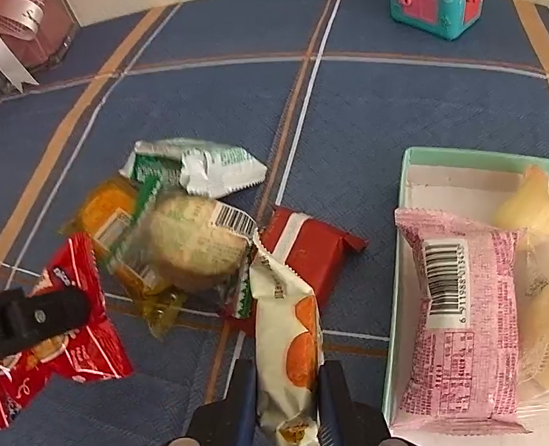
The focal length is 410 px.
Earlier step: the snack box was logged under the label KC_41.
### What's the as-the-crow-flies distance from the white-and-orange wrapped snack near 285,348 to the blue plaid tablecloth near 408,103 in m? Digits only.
0.22

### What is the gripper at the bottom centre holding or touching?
A white-and-orange wrapped snack

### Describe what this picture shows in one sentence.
Several wrapped snacks lie on a blue checked cloth beside a light green-edged box that holds a pink package, with black gripper parts in the foreground.

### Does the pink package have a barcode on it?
Yes, the pink package has a barcode on it.

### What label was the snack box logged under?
The snack box was logged under the label KC_41.

